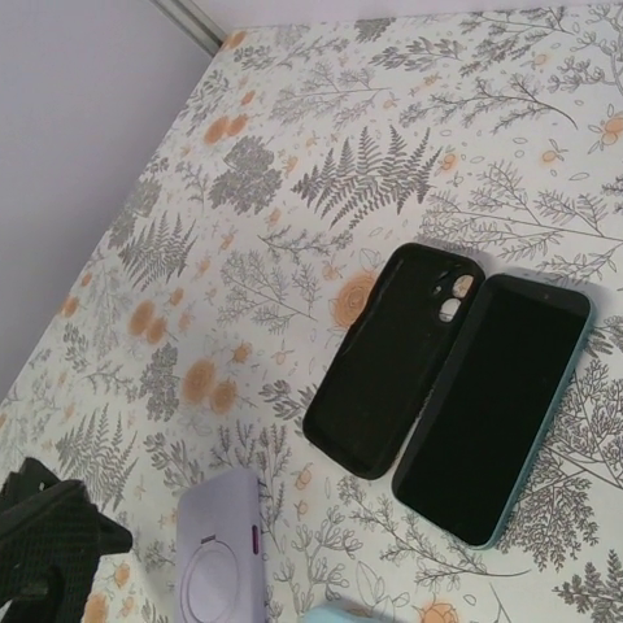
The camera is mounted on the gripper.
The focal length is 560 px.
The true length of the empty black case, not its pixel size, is 0.153 m.
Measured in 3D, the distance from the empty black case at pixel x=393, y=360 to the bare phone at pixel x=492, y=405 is 0.079 m.
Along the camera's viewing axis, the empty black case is 0.363 m out.
